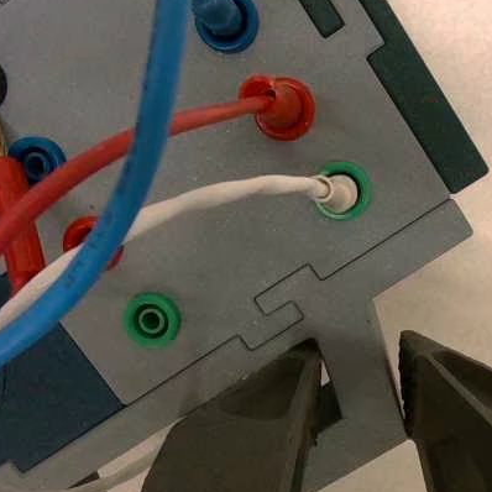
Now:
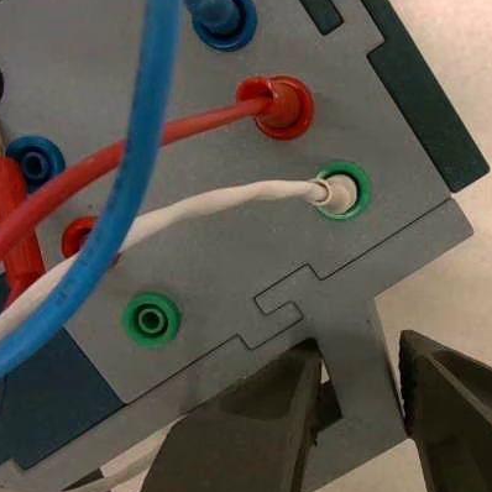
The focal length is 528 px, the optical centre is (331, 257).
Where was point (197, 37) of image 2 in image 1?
[199, 39]
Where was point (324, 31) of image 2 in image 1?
[325, 33]
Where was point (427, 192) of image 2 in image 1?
[426, 192]
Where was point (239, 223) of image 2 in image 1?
[239, 224]
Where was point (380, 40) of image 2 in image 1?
[379, 42]
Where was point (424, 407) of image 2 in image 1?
on the gripper
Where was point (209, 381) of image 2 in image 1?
[208, 383]
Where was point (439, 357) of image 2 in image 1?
on the gripper
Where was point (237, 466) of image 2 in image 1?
on the gripper
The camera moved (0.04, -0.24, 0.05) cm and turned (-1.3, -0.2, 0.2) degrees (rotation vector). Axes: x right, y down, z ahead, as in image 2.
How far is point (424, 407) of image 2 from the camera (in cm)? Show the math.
Same point in image 1: it moves with the camera, so can't triangulate
Estimated depth ≈ 11.4 cm
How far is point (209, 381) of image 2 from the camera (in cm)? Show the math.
Same point in image 1: (208, 383)
Lens distortion: small
Without the rotation = (208, 383) rotated by (1.3, 0.2, -0.2) degrees = (211, 371)
Disparity in y = 371 − 381 = -10 px
Pixels from centre = 371 − 257 = 114 px
Depth = (focal length × move down − pixels from centre × move ahead) / disparity = (528 × (-0.24) − 114 × 0.05) / (-10) = (-126.72 − 5.7) / (-10) = -132.42 / (-10) = 13.2 cm
